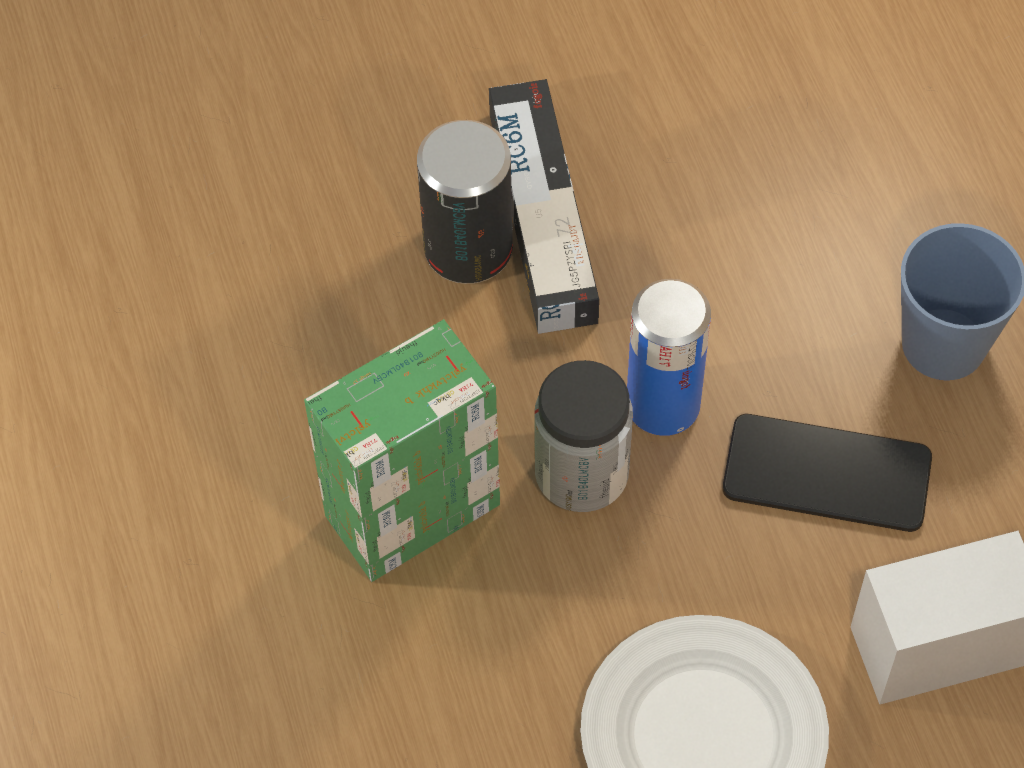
**Give the depth of the box at (545, 209) relative to the camera. Report lengths in centimetres. Answer in a sentence.**
I'd estimate 175 cm.

**Tell me how far into the scene the surface at (90, 647) sits, measured from the camera. Report lengths in centimetres. Tell me briefly.**
162 cm or so.

**Depth of the can at (465, 200) from the viewer (centimetres)? Answer in a sentence.**
It's about 166 cm away.

**Tell me the distance between the box at (545, 209) and the cup at (957, 293). Report lengths in centimetres. Tell me briefly.**
Around 31 cm.

**Looking at this photo, what's the depth of the cup at (957, 293) (centimetres)? Tell me briefly.**
Approximately 172 cm.

